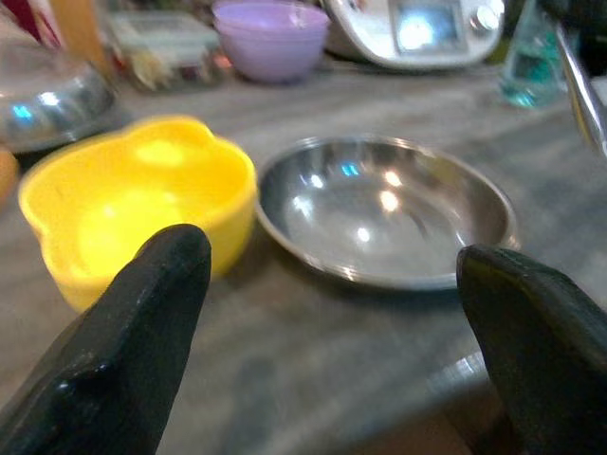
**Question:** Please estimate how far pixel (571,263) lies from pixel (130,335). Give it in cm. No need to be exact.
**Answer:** 27 cm

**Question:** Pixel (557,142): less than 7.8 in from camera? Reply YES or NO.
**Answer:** NO

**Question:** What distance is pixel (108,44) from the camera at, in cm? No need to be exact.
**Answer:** 41 cm

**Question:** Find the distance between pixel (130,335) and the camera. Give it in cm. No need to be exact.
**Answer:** 6 cm

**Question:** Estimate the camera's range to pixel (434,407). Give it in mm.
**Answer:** 172 mm

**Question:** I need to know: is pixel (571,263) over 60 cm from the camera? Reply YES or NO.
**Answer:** NO

